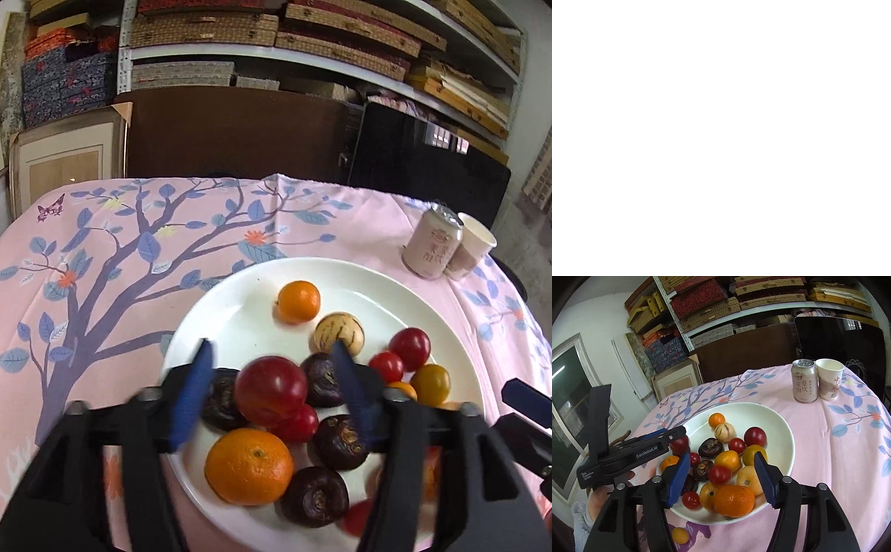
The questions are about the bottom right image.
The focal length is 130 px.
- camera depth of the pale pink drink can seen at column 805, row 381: 8.9in.
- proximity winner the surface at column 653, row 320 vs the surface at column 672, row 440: The surface at column 672, row 440.
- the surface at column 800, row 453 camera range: 7.2in.
